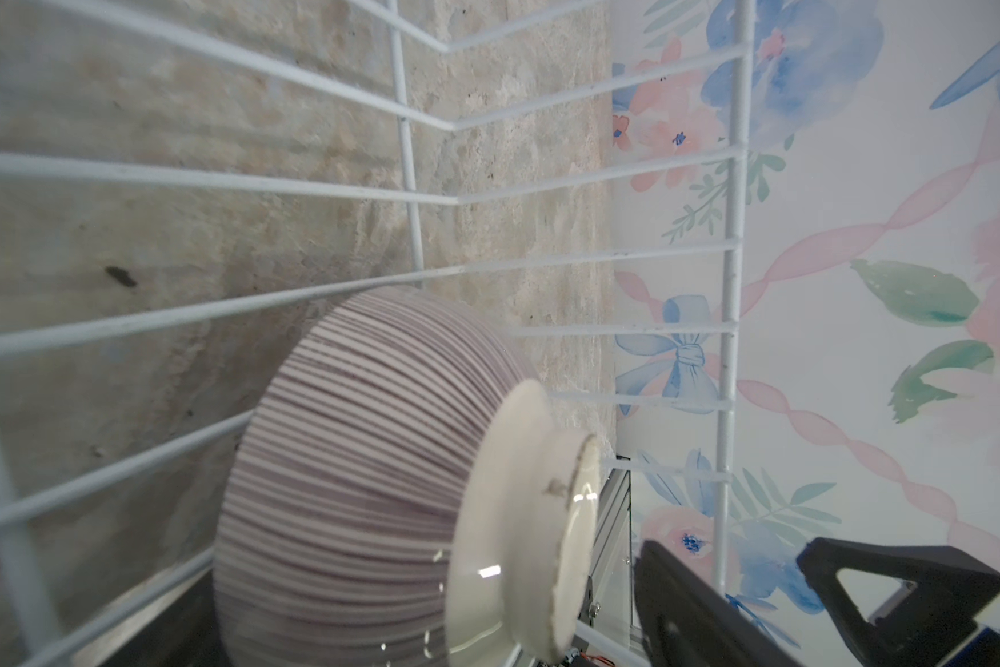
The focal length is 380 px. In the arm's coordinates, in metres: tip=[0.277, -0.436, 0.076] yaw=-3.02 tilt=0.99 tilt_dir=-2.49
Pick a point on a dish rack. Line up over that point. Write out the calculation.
Dish rack: pixel (48, 646)
Spot straight below the gripper: (300, 499)
Gap right in the image ≈ -0.061 m
Gap up in the image ≈ -0.010 m
Image right, in the arm's axes = (cos(yaw), sin(yaw)) = (cos(-3.02), sin(-3.02)) = (-0.993, -0.121)
Image up, in the arm's axes = (-sin(yaw), cos(yaw)) = (0.121, -0.993)
Move = gap right × image right + gap up × image up = -0.061 × (-0.993, -0.121) + (-0.010) × (0.121, -0.993) = (0.059, 0.017) m
Goal = tip + move = (0.277, -0.436) + (0.059, 0.017) = (0.336, -0.419) m
Length of the move = √(0.059² + 0.017²) = 0.061 m
Lined up before the move (within 0.02 m)? 0.061 ≥ 0.02, so no
